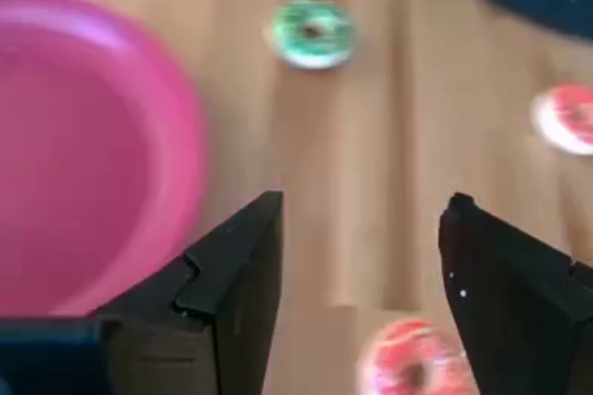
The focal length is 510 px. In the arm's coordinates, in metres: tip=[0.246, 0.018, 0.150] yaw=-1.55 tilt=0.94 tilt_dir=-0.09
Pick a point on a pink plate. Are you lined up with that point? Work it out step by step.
Pink plate: at (14, 120)
Spot straight below the gripper: (298, 352)
Gap right in the picture ≈ -0.153 m
Gap up in the picture ≈ 0.105 m
Picture right, in the arm's axes = (cos(yaw), sin(yaw)) = (cos(-1.55), sin(-1.55)) = (0.021, -1.000)
Picture up, in the arm's axes = (-sin(yaw), cos(yaw)) = (1.000, 0.021)
Move = gap right × picture right + gap up × picture up = -0.153 × (0.021, -1.000) + 0.105 × (1.000, 0.021) = (0.102, 0.155) m
Target = tip + move = (0.246, 0.018) + (0.102, 0.155) = (0.348, 0.173) m
Distance to move = √(0.102² + 0.155²) = 0.186 m
Lined up (within 0.02 m)? 0.186 ≥ 0.02, so no
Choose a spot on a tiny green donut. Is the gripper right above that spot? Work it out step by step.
Tiny green donut: at (312, 32)
Spot straight below the gripper: (298, 352)
Gap right in the picture ≈ 0.001 m
Gap up in the picture ≈ 0.179 m
Picture right, in the arm's axes = (cos(yaw), sin(yaw)) = (cos(-1.55), sin(-1.55)) = (0.021, -1.000)
Picture up, in the arm's axes = (-sin(yaw), cos(yaw)) = (1.000, 0.021)
Move = gap right × picture right + gap up × picture up = 0.001 × (0.021, -1.000) + 0.179 × (1.000, 0.021) = (0.179, 0.003) m
Target = tip + move = (0.246, 0.018) + (0.179, 0.003) = (0.425, 0.021) m
Distance to move = √(0.179² + 0.003²) = 0.179 m
Lined up (within 0.02 m)? 0.179 ≥ 0.02, so no
